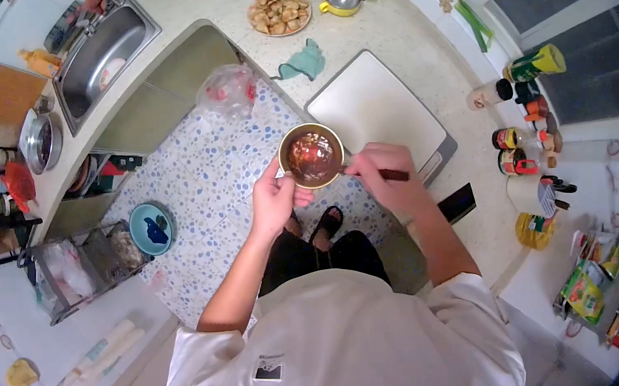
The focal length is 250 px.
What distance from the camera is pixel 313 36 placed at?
66.9 centimetres

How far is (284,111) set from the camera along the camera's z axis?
4.669ft

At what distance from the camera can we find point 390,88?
685 millimetres

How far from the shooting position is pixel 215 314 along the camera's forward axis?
38.6 cm

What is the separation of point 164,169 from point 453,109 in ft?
5.268

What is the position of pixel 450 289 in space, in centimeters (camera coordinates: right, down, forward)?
(23.0, 15.9, 34.4)

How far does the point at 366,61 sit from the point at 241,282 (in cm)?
67.8

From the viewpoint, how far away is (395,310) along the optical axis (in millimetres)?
366

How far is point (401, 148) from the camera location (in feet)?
1.055

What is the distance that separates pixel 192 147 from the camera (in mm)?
1415

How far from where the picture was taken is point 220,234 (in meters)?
1.469

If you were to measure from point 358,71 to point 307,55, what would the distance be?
0.158 metres

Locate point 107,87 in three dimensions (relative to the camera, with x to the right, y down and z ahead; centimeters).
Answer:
(-72.3, -36.8, 63.3)

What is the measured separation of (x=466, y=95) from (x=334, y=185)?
3.144ft

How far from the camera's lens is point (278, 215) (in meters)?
0.413

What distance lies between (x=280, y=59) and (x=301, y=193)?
44.5 centimetres

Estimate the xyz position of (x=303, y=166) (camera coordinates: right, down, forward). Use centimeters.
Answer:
(-1.1, -5.1, 48.7)

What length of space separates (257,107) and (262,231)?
1.212 m
